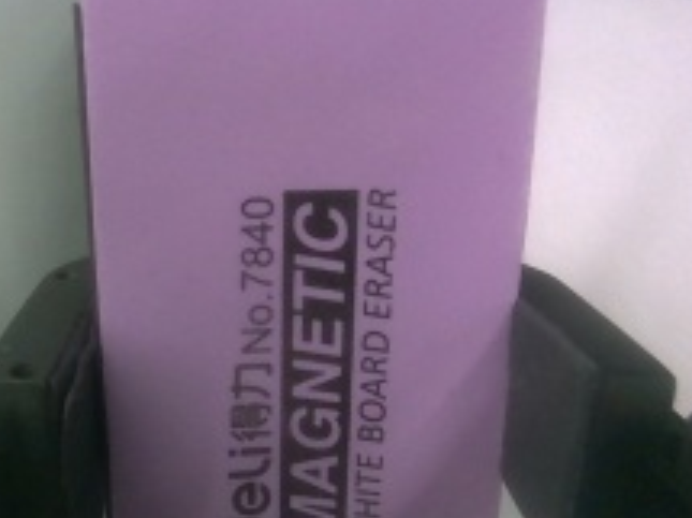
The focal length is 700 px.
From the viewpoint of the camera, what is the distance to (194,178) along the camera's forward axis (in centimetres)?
7.8

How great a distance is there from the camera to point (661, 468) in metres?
0.077

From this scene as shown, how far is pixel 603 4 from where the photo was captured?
423mm

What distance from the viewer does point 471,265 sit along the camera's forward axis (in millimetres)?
87

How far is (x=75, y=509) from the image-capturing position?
0.233 ft

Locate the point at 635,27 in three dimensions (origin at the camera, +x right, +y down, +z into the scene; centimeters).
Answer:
(15.4, -12.6, 41.0)

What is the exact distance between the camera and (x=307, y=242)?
0.270 ft

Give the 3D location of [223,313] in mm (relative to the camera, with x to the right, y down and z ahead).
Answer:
(-15, 6, 81)

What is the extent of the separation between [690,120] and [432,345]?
32.8 cm

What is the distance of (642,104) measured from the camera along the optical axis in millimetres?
377

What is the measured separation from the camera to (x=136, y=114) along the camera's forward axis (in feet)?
0.247

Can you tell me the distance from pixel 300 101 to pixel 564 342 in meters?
0.039

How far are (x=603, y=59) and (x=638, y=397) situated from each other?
36.1cm

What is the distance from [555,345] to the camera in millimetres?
81

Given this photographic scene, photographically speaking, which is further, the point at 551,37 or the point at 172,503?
the point at 551,37

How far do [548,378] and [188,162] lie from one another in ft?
0.154

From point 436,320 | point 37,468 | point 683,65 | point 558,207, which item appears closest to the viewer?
point 37,468

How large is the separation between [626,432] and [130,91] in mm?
63

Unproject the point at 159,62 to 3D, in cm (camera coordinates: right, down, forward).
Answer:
(-2.1, -2.2, 7.5)

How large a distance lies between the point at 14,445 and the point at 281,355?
0.032 metres

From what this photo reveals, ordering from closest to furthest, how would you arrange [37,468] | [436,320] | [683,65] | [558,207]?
[37,468] → [436,320] → [558,207] → [683,65]

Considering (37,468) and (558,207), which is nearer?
(37,468)

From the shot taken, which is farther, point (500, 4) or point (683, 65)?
point (683, 65)
